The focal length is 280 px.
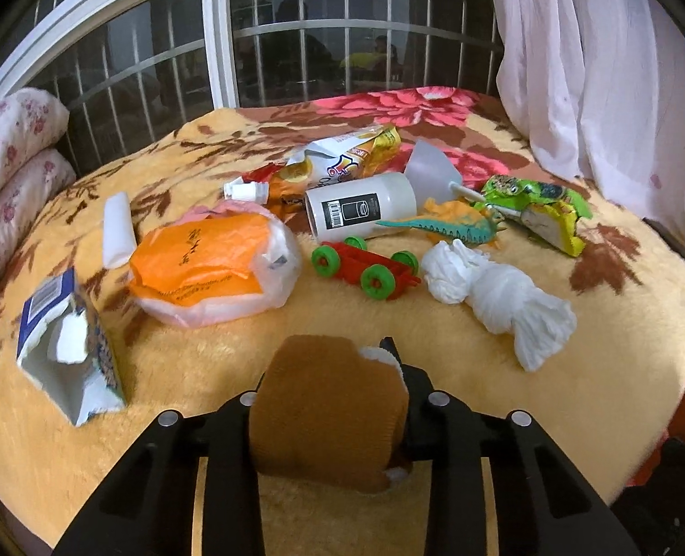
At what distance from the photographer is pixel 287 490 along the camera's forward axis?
7.7 centimetres

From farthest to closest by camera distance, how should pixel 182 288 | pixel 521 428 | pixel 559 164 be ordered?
pixel 559 164, pixel 182 288, pixel 521 428

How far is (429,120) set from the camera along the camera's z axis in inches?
17.34

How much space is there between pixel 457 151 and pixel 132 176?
1.710ft

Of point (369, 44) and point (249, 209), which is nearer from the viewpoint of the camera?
point (249, 209)

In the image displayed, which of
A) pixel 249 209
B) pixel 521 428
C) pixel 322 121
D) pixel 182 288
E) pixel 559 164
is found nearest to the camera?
pixel 521 428

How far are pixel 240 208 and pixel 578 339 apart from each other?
0.23 m

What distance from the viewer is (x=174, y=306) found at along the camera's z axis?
14.1 centimetres

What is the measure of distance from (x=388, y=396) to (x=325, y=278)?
12.0cm

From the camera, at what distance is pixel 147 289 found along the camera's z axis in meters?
0.14

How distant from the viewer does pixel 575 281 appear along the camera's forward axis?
0.15 meters

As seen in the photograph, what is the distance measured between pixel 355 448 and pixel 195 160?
0.43m

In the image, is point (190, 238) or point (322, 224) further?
point (322, 224)

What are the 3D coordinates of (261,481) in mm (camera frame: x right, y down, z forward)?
(-30, 75, 79)

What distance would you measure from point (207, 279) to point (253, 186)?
8.2 cm

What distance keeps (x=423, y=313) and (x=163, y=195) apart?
1.029 ft

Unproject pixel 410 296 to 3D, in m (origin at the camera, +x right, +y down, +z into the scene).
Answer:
(0.040, 0.011, 0.162)

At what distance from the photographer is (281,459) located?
0.06 meters

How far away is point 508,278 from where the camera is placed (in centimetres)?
11.9

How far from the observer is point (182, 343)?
0.13 metres

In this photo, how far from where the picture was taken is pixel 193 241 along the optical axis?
15.4 cm

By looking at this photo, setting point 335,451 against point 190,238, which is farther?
point 190,238

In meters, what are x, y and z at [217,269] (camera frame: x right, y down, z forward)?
(-0.071, -0.005, 0.148)
